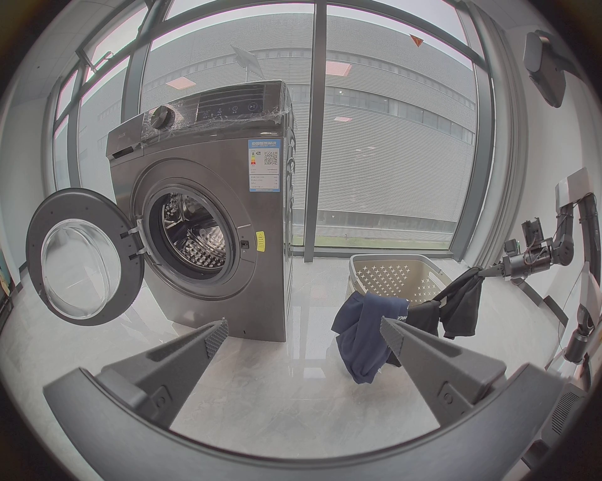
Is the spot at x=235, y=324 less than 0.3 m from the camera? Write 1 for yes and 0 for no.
0
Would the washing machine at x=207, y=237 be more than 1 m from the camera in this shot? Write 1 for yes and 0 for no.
0
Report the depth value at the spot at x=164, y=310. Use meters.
0.577
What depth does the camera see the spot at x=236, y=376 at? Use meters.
0.466
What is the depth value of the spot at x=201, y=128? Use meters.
0.272
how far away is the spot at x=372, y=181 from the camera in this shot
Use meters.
1.082
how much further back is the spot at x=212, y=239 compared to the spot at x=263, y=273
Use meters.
0.258
